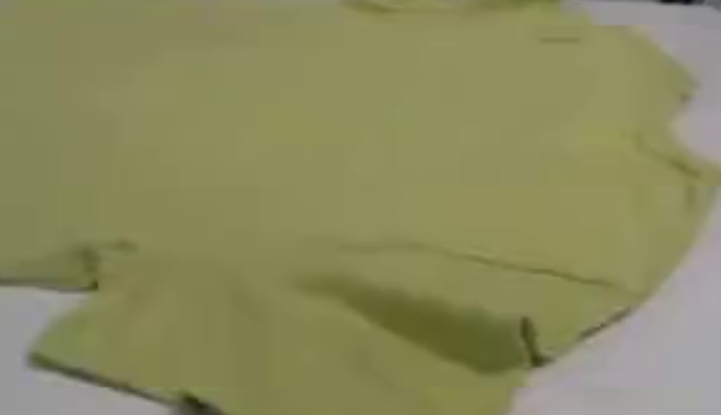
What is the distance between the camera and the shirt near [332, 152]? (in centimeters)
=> Close to 41.0 cm.
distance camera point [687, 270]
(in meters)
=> Somewhere near 0.313 m.
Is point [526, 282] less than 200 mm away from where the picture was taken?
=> Nope
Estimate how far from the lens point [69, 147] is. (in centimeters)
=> Somewhere near 42.4 cm.
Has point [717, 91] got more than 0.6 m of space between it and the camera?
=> Nope
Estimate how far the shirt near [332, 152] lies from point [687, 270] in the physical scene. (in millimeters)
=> Approximately 176 mm.
